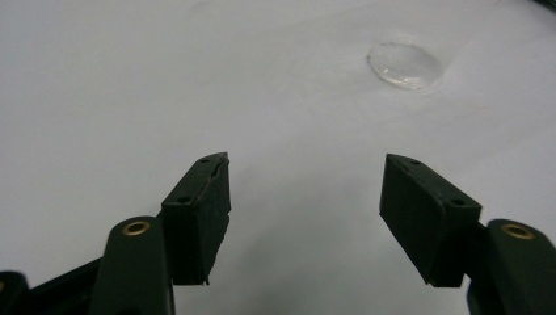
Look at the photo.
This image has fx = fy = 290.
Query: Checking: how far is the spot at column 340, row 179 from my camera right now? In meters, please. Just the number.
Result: 0.142
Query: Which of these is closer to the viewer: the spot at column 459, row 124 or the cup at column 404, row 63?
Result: spot at column 459, row 124
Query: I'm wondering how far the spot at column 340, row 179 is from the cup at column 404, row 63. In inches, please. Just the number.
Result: 4.0
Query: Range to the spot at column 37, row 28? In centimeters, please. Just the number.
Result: 20.7
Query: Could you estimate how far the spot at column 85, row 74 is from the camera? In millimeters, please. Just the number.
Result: 181
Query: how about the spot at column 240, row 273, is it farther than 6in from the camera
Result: No
